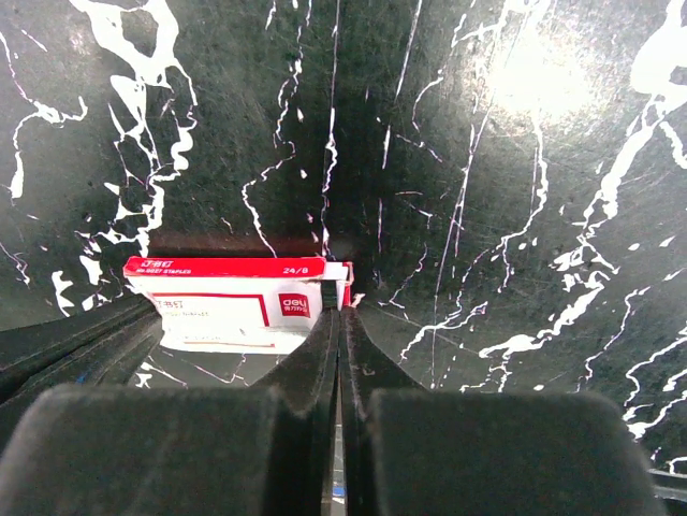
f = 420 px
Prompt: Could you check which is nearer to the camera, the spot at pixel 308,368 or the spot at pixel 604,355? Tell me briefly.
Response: The spot at pixel 308,368, it seems.

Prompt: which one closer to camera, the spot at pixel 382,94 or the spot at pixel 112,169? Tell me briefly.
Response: The spot at pixel 382,94 sits closer.

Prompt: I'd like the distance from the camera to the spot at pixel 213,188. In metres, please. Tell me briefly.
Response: Looks like 0.127 meters.

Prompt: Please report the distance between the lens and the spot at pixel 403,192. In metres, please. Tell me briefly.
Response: Around 0.121 meters.

